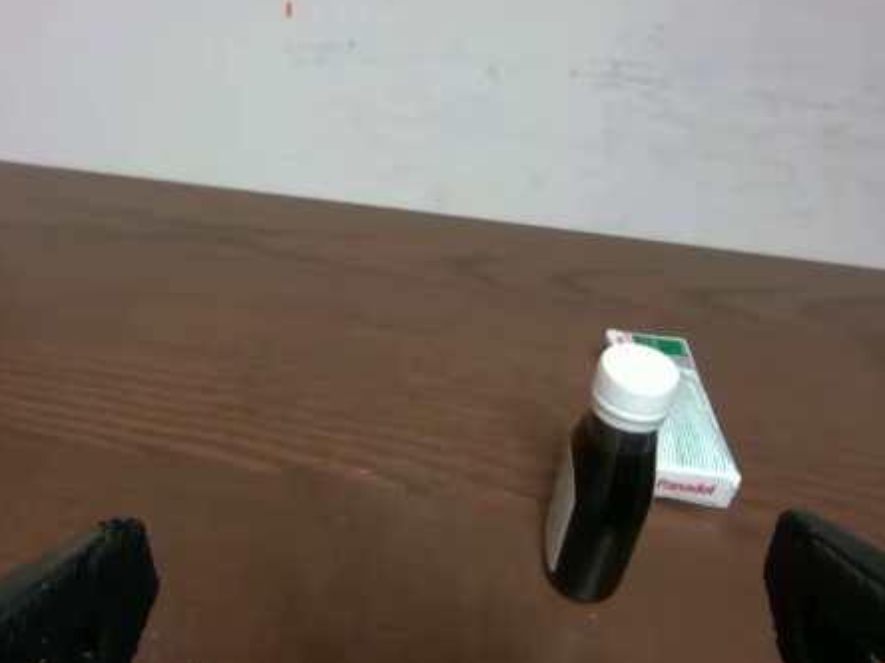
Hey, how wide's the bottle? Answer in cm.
3 centimetres

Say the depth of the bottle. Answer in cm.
25 centimetres

